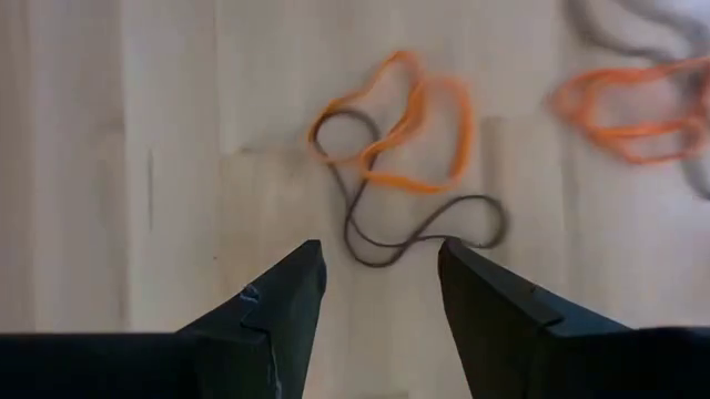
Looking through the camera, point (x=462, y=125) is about 7.3 in away.
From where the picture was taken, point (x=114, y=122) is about 7.0 in away.
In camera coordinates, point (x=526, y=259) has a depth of 7.3 in.
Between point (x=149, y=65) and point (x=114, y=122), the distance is 1.3 in.
